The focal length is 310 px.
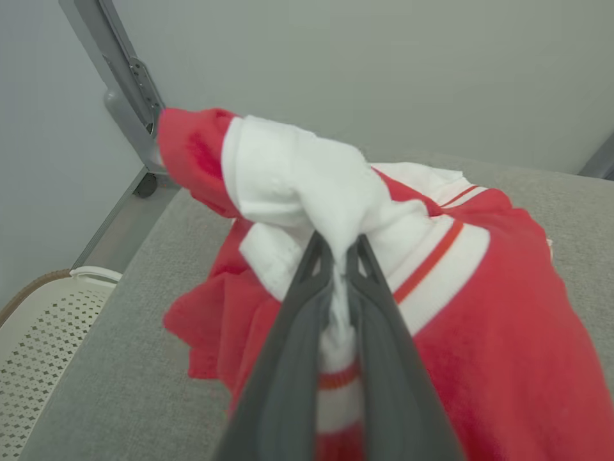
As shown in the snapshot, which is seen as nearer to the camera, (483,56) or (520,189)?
(520,189)

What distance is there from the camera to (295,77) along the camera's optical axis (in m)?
0.58

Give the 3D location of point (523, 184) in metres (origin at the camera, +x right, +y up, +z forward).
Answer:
(0.194, 0.041, 0.261)

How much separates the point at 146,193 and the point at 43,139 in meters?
0.27

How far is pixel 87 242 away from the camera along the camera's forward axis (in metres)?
0.58

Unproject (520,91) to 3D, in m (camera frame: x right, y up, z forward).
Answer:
(0.365, 0.238, 0.491)

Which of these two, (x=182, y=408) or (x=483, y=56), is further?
(x=483, y=56)

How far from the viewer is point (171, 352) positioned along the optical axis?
0.654 ft

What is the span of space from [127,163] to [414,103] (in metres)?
0.57

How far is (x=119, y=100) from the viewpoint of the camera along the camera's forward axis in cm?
56.2

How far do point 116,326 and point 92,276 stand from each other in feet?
1.07

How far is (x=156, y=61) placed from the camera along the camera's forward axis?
0.63m

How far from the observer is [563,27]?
402 mm

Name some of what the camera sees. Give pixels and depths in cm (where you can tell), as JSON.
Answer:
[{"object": "garment", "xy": [483, 320]}, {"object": "white perforated basket", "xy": [3, 358], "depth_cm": 43.4}]

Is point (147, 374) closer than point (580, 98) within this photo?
Yes

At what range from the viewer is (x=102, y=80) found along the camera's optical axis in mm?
534

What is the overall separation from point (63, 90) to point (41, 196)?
16.2cm

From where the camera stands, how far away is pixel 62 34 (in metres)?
0.45
